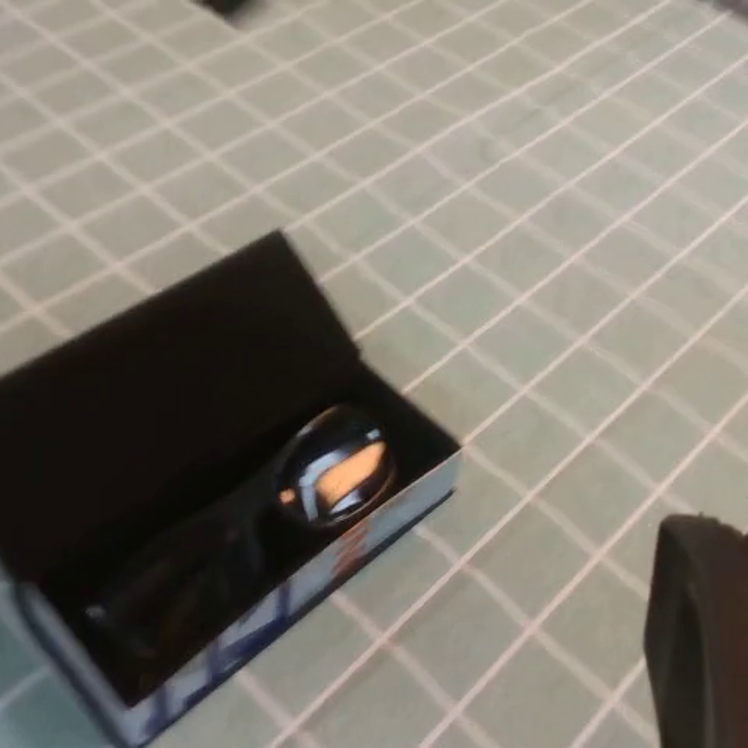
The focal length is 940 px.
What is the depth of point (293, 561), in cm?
32.8
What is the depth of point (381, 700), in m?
0.343
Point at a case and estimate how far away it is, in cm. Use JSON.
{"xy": [142, 405], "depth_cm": 34.5}
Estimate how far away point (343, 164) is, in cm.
54.0
